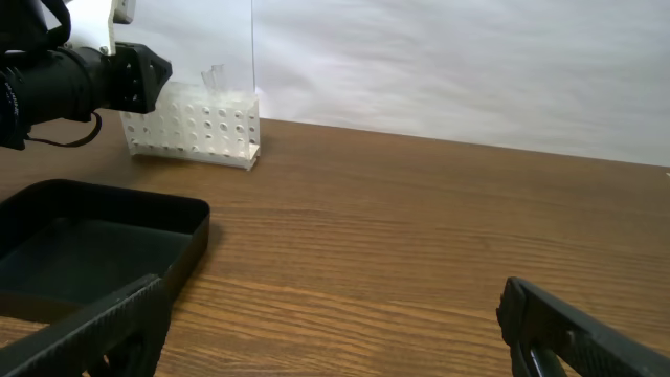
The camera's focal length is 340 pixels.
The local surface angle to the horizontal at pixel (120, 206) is 85°.
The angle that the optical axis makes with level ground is 33°.
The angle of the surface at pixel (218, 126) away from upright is 1°.
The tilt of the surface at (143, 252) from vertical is 89°.
